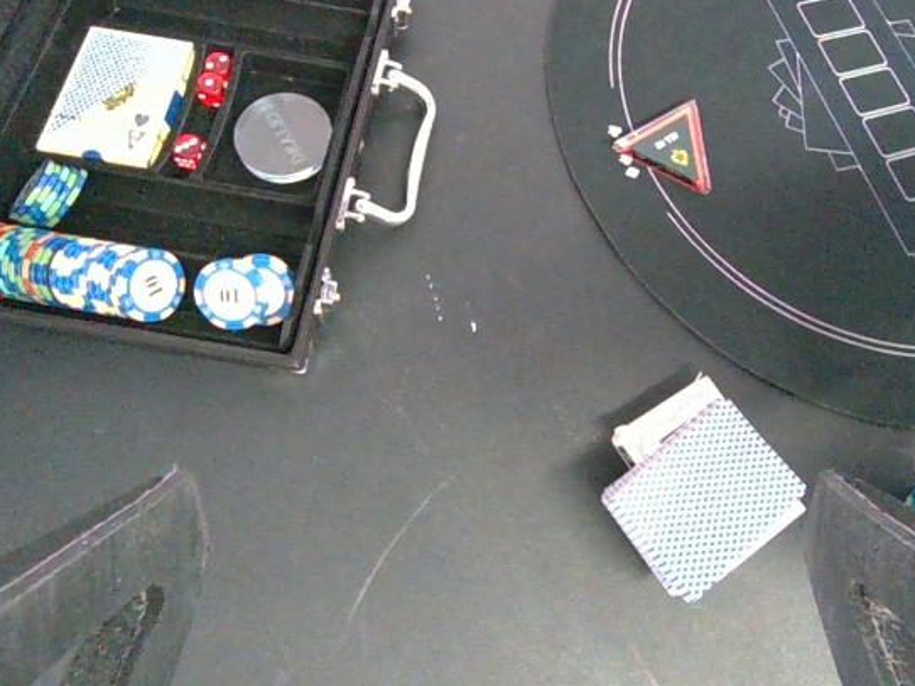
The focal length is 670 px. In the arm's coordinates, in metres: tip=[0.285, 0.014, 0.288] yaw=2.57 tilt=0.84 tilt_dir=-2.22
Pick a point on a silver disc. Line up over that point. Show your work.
Silver disc: at (284, 132)
Where the gripper would land: (462, 543)
Gap right in the picture ≈ -0.121 m
Gap up in the picture ≈ 0.237 m
Picture right, in the arm's axes = (cos(yaw), sin(yaw)) = (cos(2.57), sin(2.57)) = (-0.841, 0.541)
Picture up, in the arm's axes = (-sin(yaw), cos(yaw)) = (-0.541, -0.841)
Move = gap right × picture right + gap up × picture up = -0.121 × (-0.841, 0.541) + 0.237 × (-0.541, -0.841) = (-0.026, -0.265) m
New position = tip + move = (0.285, 0.014) + (-0.026, -0.265) = (0.259, -0.251) m
Distance to move = √((-0.026)² + (-0.265)²) = 0.266 m
Lined up to begin with (within 0.02 m)? 0.266 ≥ 0.02, so no
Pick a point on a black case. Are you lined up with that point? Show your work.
Black case: at (306, 9)
Where the gripper would land: (462, 543)
Gap right in the picture ≈ -0.116 m
Gap up in the picture ≈ 0.328 m
Picture right, in the arm's axes = (cos(yaw), sin(yaw)) = (cos(2.57), sin(2.57)) = (-0.841, 0.541)
Picture up, in the arm's axes = (-sin(yaw), cos(yaw)) = (-0.541, -0.841)
Move = gap right × picture right + gap up × picture up = -0.116 × (-0.841, 0.541) + 0.328 × (-0.541, -0.841) = (-0.080, -0.339) m
New position = tip + move = (0.285, 0.014) + (-0.080, -0.339) = (0.205, -0.325) m
Distance to move = √((-0.080)² + (-0.339)²) = 0.348 m
Lined up (within 0.02 m)? 0.348 ≥ 0.02, so no
